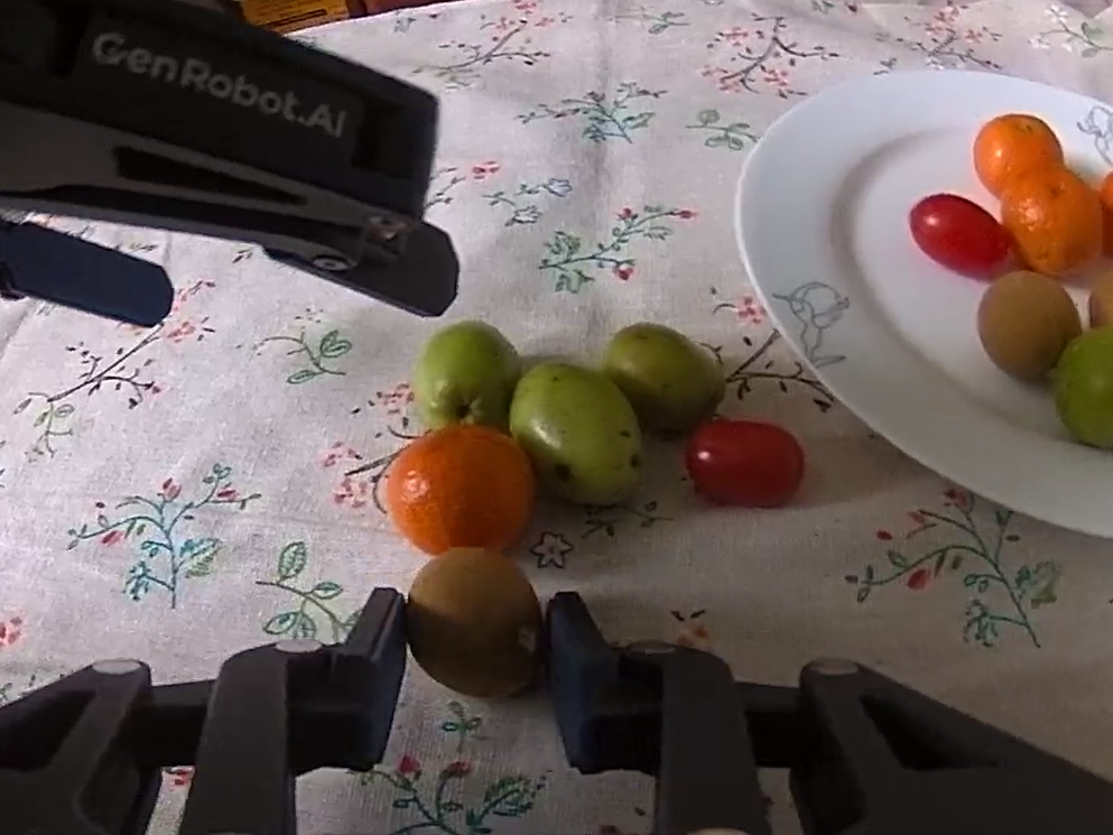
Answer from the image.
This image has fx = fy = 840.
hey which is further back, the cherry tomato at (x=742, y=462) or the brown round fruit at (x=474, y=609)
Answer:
the cherry tomato
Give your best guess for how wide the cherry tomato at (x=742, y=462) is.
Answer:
around 1.9 cm
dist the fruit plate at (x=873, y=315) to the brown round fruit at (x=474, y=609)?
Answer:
around 14.0 cm
